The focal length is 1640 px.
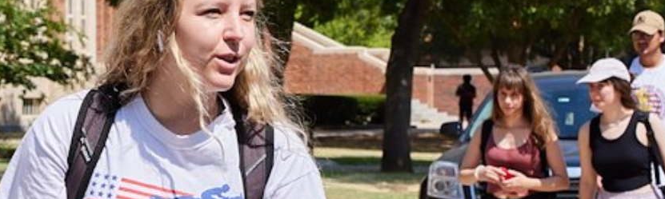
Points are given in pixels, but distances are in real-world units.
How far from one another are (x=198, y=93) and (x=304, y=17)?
30.3 meters

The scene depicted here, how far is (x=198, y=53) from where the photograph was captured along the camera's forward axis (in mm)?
3749

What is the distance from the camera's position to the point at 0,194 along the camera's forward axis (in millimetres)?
3871

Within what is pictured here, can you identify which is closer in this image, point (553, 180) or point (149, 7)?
point (149, 7)

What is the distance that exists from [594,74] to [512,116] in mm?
782

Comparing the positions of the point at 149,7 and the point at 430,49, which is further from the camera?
the point at 430,49

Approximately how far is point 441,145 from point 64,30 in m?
14.1

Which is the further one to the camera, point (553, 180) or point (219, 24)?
point (553, 180)

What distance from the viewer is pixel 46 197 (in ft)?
12.0

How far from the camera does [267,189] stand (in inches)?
146

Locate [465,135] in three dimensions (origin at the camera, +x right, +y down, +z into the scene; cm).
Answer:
(115, 31, 1442)

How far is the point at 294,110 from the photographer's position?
4.06m

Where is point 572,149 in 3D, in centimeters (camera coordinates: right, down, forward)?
(194, 41, 1352)

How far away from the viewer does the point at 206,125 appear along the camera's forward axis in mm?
3762

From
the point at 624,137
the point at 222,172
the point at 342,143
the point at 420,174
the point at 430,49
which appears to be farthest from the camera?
the point at 430,49

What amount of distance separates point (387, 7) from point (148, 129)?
45411mm

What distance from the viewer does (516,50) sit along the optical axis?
176 ft

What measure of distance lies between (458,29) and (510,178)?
3555cm

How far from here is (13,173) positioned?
12.4 feet

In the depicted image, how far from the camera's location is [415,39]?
30.0 meters

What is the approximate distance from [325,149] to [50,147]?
36.5 m

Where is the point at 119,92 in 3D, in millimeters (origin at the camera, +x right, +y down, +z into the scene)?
(-502, -17, 3837)

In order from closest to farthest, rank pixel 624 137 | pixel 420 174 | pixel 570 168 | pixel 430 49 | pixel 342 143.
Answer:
pixel 624 137, pixel 570 168, pixel 420 174, pixel 342 143, pixel 430 49
